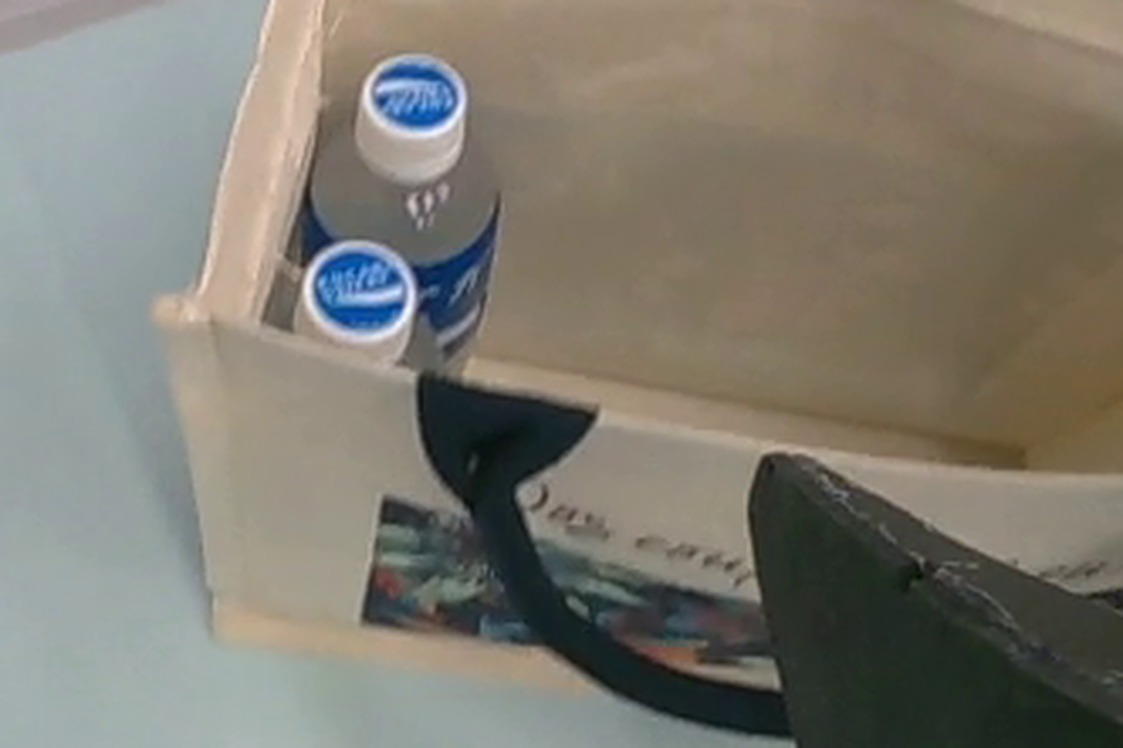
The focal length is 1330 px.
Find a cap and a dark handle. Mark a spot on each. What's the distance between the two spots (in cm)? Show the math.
Cap: at (410, 126), depth ≈ 37.3 cm
Dark handle: at (485, 438), depth ≈ 27.7 cm
Gap in the image plane ≈ 8.1 cm
Depth gap = 37.3 − 27.7 = 9.6 cm
Total distance = √(gap in the image plane² + depth gap²) = √(8.1² + 9.6²) = 12.6 cm
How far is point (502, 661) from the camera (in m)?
0.478
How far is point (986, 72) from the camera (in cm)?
40.5
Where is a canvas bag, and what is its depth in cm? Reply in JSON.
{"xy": [1026, 221], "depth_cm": 44.5}
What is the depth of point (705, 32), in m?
0.409
